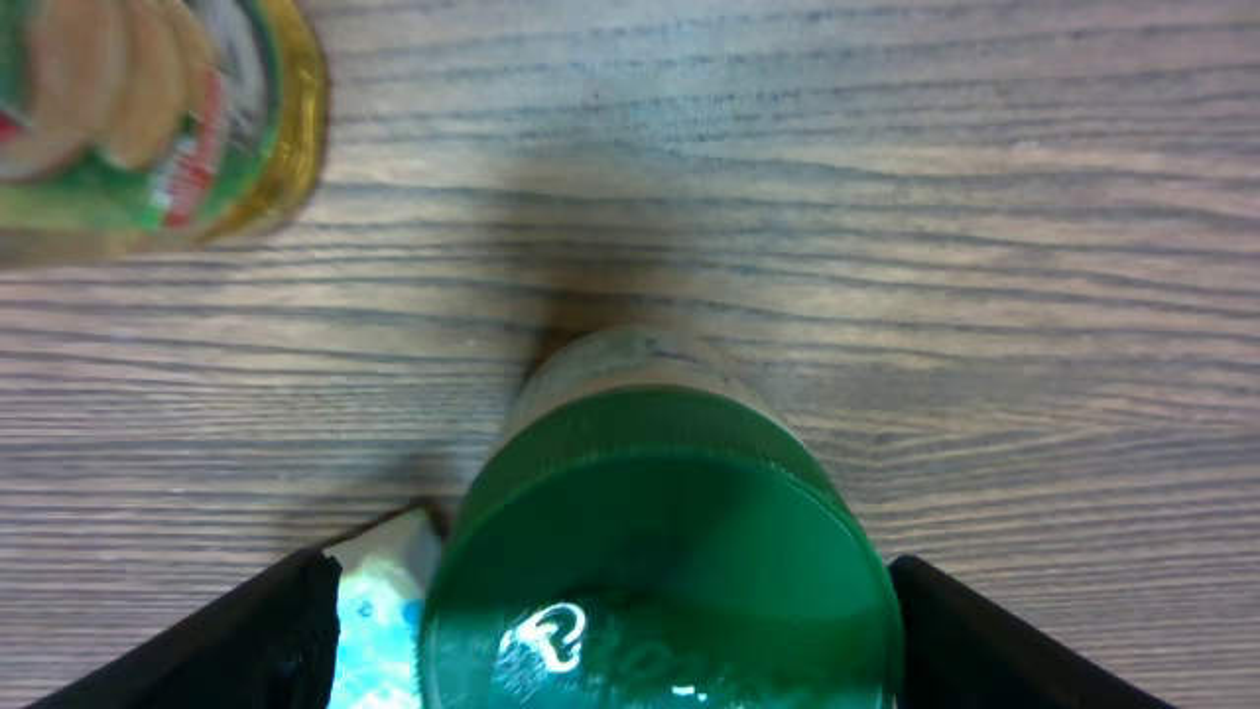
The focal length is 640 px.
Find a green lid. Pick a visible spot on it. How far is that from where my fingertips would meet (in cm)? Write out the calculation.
Where the fingertips would meet: at (623, 586), depth: about 9.5 cm
Green lid: at (662, 578), depth: about 7.5 cm
Forward = object depth - fingertip depth = 7.5 - 9.5 = -2.0 cm
Right of the fingertips: about 0.5 cm
Down from the fingertips: about -0.8 cm
Distance = sqrt(forward^2 + right^2 + down^2) = sqrt((-2.0)^2 + 0.5^2 + (-0.8)^2) = 2.2 cm
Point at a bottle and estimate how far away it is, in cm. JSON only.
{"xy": [164, 91], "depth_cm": 9.6}
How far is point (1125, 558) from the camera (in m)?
0.18
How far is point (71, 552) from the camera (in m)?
0.17
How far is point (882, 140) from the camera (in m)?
0.15
